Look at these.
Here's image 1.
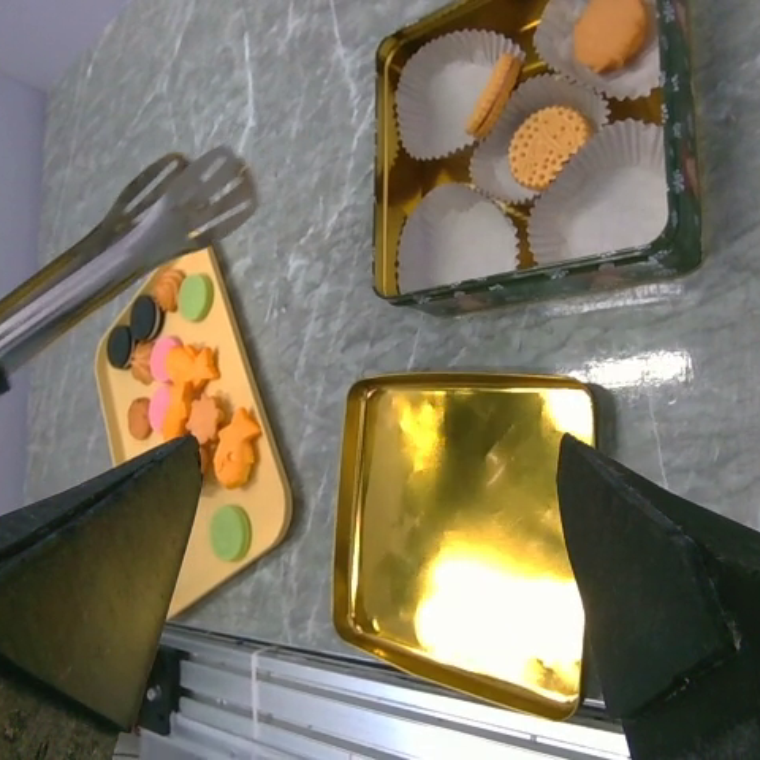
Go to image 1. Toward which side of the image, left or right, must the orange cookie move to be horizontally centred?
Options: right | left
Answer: left
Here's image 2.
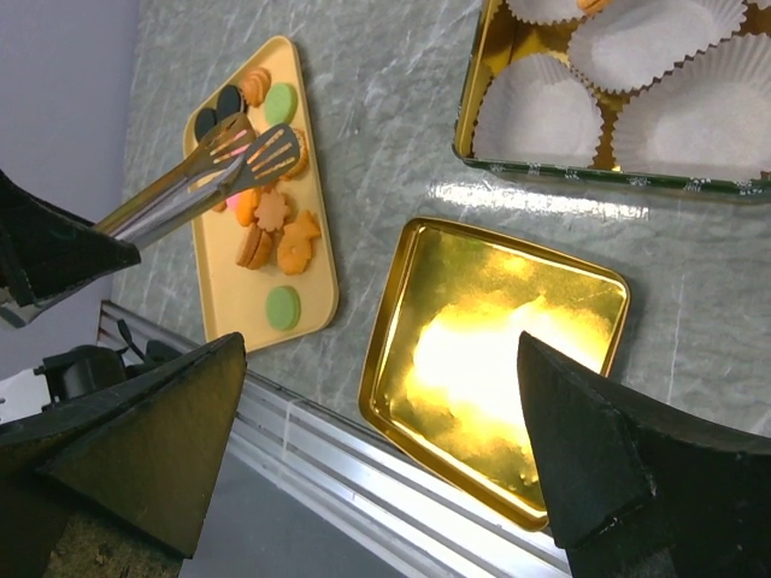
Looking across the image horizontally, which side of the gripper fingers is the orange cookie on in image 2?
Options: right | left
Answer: left
